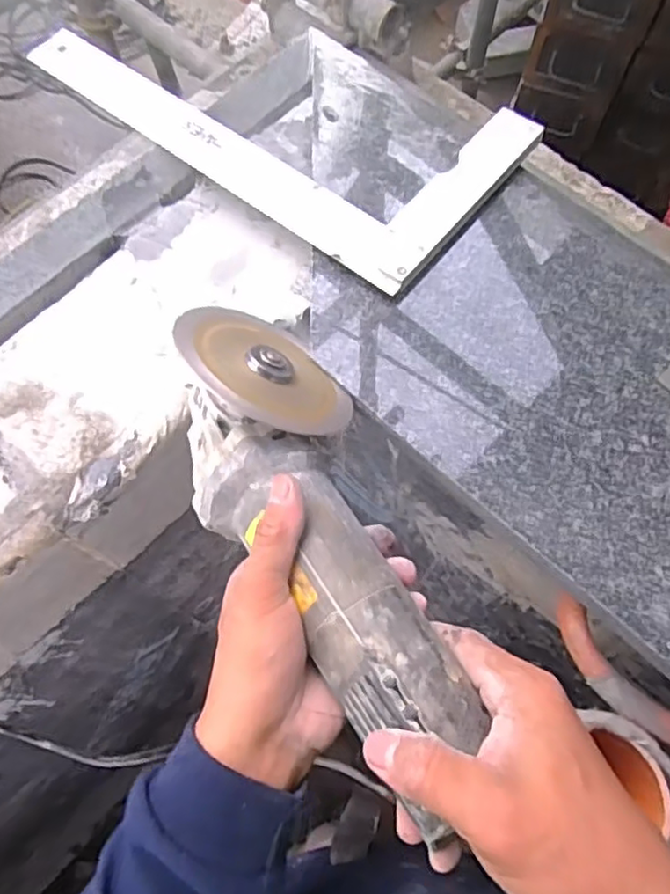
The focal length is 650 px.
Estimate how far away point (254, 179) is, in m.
0.464
